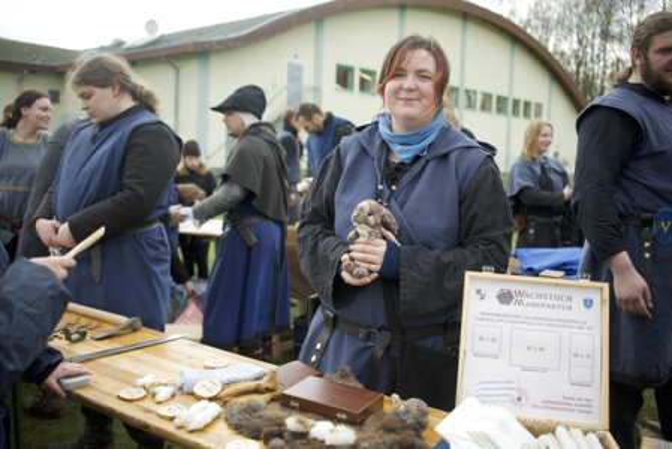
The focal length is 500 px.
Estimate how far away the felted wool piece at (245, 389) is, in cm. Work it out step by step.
Edge pixels: (221, 403), (279, 383)
Real size: about 17.6 cm
Apparent size = sqrt((279 - 221)^2 + (403 - 383)^2) = 61 px
Depth = focal length * real size / apparent size = 500 * 17.6 / 61 = 144.3 cm
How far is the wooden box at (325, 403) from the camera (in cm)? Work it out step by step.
Edge pixels: (288, 387), (376, 411)
Real size: about 23.1 cm
Apparent size = sqrt((376 - 288)^2 + (411 - 387)^2) = 91 px
Depth = focal length * real size / apparent size = 500 * 23.1 / 91 = 126.9 cm
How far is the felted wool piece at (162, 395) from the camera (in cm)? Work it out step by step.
Edge pixels: (150, 391), (174, 391)
Real size: about 7.1 cm
Apparent size = 174 - 150 = 24 px
Depth = focal length * real size / apparent size = 500 * 7.1 / 24 = 147.9 cm
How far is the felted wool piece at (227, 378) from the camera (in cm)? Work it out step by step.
Edge pixels: (175, 382), (267, 372)
Real size: about 28.0 cm
Apparent size = sqrt((267 - 175)^2 + (382 - 372)^2) = 93 px
Depth = focal length * real size / apparent size = 500 * 28.0 / 93 = 150.5 cm
